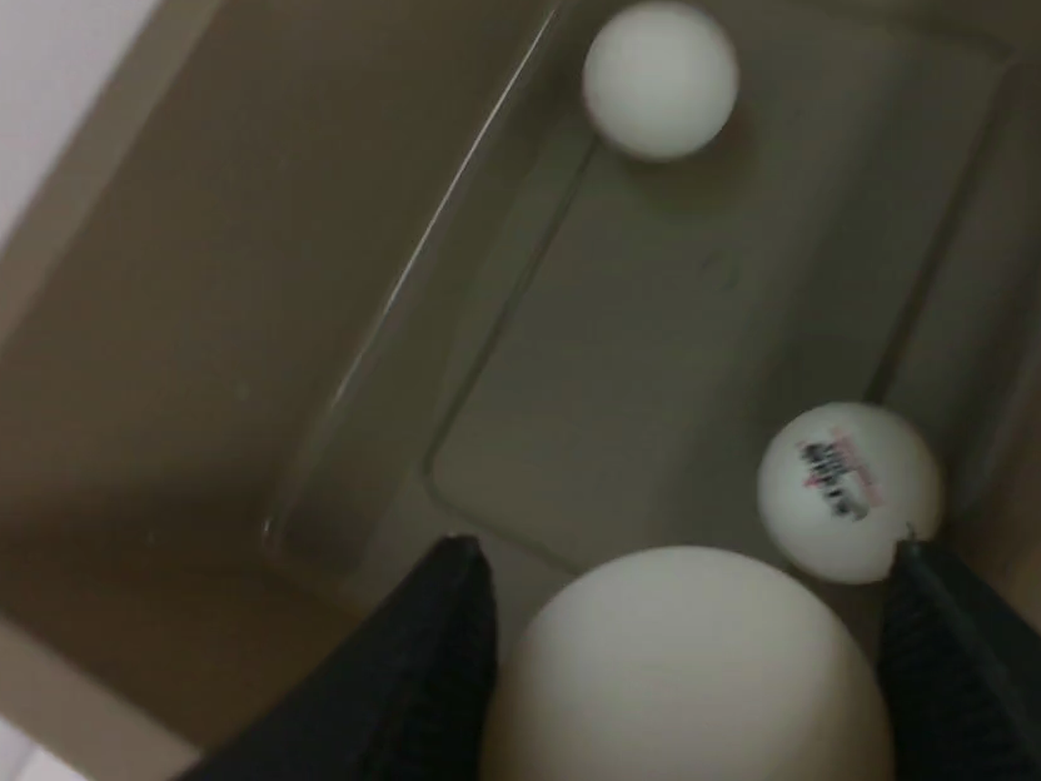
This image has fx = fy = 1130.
For the logo ball at [848, 491] to get to the held ball at [688, 668], it must be dragged across the image to the left.
The vertical direction in the picture that takes the logo ball at [848, 491] to the plain ball at [660, 78] is up.
Looking at the image, the plain ball at [660, 78] is positioned relative to the held ball at [688, 668] in this vertical direction: up.
Left/right direction to push the plain ball at [660, 78] to the logo ball at [848, 491]: right.
toward the held ball at [688, 668], the camera-relative depth direction for the logo ball at [848, 491]: closer
